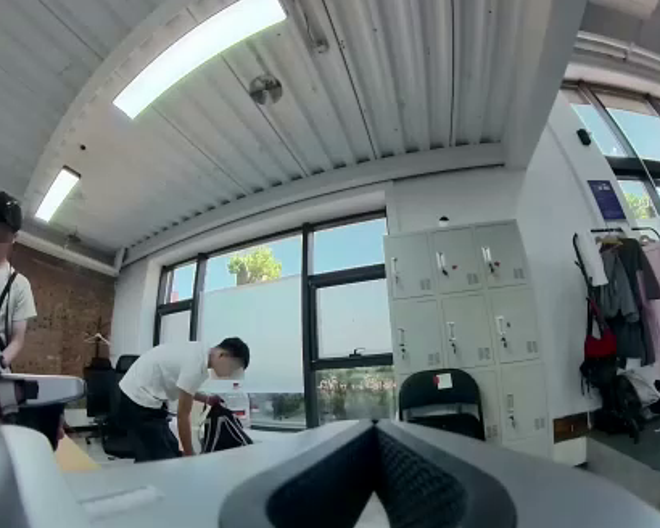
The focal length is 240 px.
> For this image, is the point at (482, 99) less than 1 metre away from the camera?
No.
> I want to know how far the point at (496, 105) is from the camera. (Unit: meters) No need to be exact.
1.6
> Does the point at (214, 288) sit beyond the 2 metres mark from the camera?
Yes.
> How far is the point at (161, 276) from where the picture was taken? (Unit: meters) No need to be exact.
3.6
> Report the depth value at the point at (280, 380). (Unit: meters) No need to be exact.
2.3
